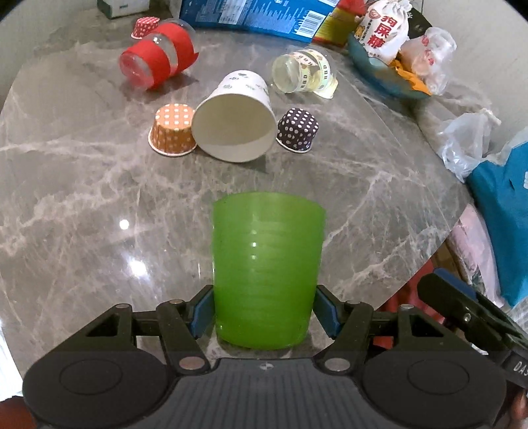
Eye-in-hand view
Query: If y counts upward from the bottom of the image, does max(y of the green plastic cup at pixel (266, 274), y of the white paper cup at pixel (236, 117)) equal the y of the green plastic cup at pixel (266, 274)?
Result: no
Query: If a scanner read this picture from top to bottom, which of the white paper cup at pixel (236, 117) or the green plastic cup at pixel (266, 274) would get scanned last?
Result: the green plastic cup
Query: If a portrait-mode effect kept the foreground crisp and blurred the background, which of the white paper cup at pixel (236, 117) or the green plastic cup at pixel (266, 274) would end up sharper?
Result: the green plastic cup
